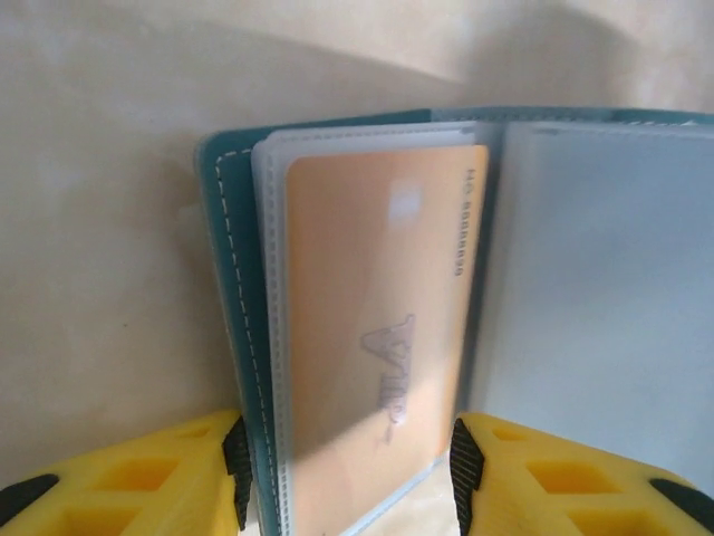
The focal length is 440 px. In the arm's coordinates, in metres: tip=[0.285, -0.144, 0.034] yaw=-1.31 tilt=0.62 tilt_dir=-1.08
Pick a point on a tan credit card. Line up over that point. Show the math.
Tan credit card: pixel (374, 336)
Going straight down, the gripper lands at: (346, 425)
Error right in the image ≈ 0.006 m
Error up in the image ≈ 0.020 m
Image right, in the arm's axes = (cos(yaw), sin(yaw)) = (cos(-1.31), sin(-1.31)) = (0.258, -0.966)
Image up, in the arm's axes = (-sin(yaw), cos(yaw)) = (0.966, 0.258)
Move = error right × image right + error up × image up = 0.006 × (0.258, -0.966) + 0.020 × (0.966, 0.258) = (0.021, -0.001) m
Goal = tip + move = (0.285, -0.144) + (0.021, -0.001) = (0.306, -0.145) m
Distance to move = √(0.021² + (-0.001)²) = 0.021 m
Lined up to begin with (within 0.02 m)? 0.021 ≥ 0.02, so no
